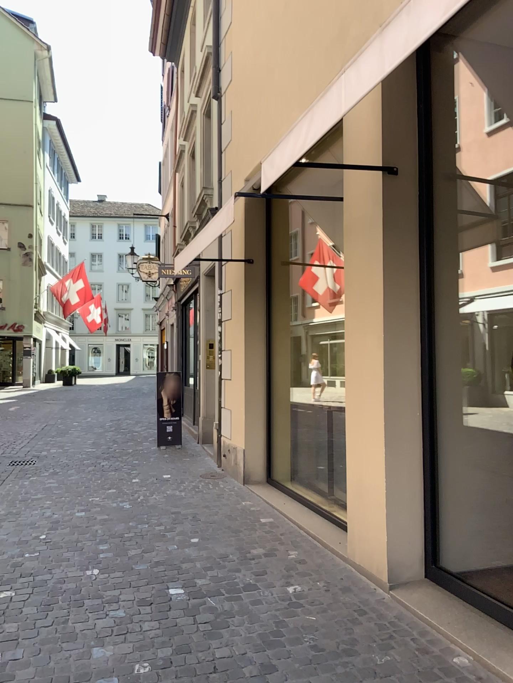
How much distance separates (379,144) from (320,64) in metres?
1.40

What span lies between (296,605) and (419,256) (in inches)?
88.4

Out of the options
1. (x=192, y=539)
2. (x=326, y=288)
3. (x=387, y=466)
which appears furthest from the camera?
(x=192, y=539)

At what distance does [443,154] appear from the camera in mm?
3736

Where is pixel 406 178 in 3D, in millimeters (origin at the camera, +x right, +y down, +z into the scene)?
(948, -1028, 3650)

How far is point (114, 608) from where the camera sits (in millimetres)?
3311

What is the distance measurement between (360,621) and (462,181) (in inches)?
111

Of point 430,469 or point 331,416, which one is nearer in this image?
point 430,469

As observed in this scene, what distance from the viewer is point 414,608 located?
124 inches

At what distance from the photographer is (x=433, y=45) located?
3621 millimetres

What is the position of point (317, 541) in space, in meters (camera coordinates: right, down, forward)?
(0.45, 1.53, 4.31)

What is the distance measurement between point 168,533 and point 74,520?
37.6 inches

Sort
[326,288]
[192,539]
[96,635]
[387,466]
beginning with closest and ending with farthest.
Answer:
[96,635]
[387,466]
[326,288]
[192,539]

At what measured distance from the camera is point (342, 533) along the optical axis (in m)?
4.22

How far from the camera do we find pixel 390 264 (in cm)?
356

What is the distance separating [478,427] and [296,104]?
291cm

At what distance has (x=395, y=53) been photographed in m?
1.98

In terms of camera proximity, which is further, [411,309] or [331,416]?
[331,416]

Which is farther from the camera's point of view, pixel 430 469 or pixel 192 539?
pixel 192 539

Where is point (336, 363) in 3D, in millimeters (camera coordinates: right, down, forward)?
(574, 170, 4152)

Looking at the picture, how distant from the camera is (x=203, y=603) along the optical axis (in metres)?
3.37

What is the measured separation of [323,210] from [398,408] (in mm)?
1607

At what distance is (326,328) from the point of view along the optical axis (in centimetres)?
424
